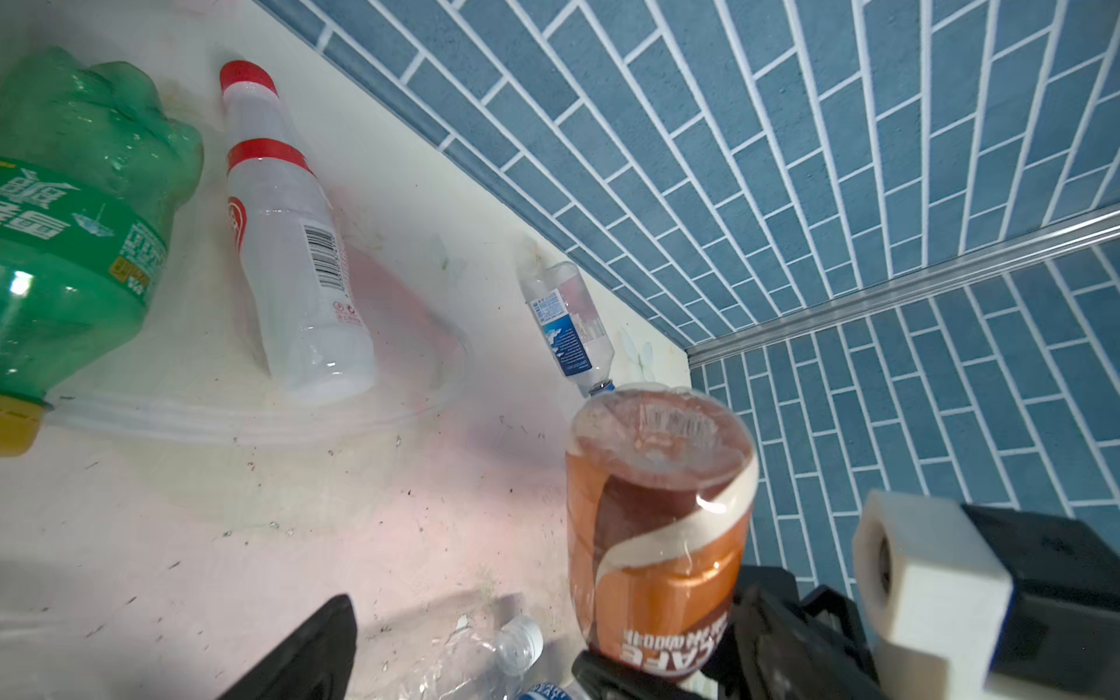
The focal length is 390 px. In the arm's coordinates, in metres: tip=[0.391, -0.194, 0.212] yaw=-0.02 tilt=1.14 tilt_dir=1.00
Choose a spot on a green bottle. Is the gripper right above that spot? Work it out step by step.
Green bottle: at (99, 164)
Spot straight below the gripper: (262, 590)
Gap right in the image ≈ -0.113 m
Gap up in the image ≈ 0.154 m
Image right, in the arm's axes = (cos(yaw), sin(yaw)) = (cos(-0.02), sin(-0.02)) = (1.000, -0.020)
Image up, in the arm's axes = (-sin(yaw), cos(yaw)) = (0.020, 1.000)
Move = gap right × image right + gap up × image up = -0.113 × (1.000, -0.020) + 0.154 × (0.020, 1.000) = (-0.110, 0.156) m
New position = tip + move = (0.391, -0.194) + (-0.110, 0.156) = (0.281, -0.038) m
Distance to move = √((-0.110)² + 0.156²) = 0.191 m
Lined up (within 0.02 m)? 0.191 ≥ 0.02, so no
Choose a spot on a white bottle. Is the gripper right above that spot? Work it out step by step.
White bottle: at (317, 339)
Spot straight below the gripper: (262, 590)
Gap right in the image ≈ -0.019 m, ignoring height (the point only appears right of the landing spot because of the viewpoint)
Gap up in the image ≈ 0.116 m
Image right, in the arm's axes = (cos(yaw), sin(yaw)) = (cos(-0.02), sin(-0.02)) = (1.000, -0.020)
Image up, in the arm's axes = (-sin(yaw), cos(yaw)) = (0.020, 1.000)
Move = gap right × image right + gap up × image up = -0.019 × (1.000, -0.020) + 0.116 × (0.020, 1.000) = (-0.017, 0.116) m
New position = tip + move = (0.391, -0.194) + (-0.017, 0.116) = (0.374, -0.078) m
Distance to move = √((-0.017)² + 0.116²) = 0.117 m
Lined up (within 0.02 m)? 0.117 ≥ 0.02, so no
